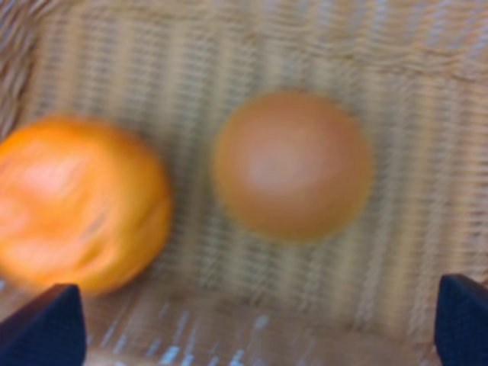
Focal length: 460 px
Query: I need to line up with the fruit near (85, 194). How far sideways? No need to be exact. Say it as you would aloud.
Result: Fifty-nine millimetres to the left.
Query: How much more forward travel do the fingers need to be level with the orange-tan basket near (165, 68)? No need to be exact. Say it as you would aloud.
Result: One hundred twenty-seven millimetres.
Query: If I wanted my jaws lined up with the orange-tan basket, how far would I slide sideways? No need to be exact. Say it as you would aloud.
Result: Forty-one millimetres to the left.
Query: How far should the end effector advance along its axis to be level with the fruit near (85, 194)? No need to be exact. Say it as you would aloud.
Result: Forty-nine millimetres.
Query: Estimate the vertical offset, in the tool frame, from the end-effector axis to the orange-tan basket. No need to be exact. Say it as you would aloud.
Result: Forty-two millimetres up.
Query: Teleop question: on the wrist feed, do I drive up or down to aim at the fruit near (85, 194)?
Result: Up.
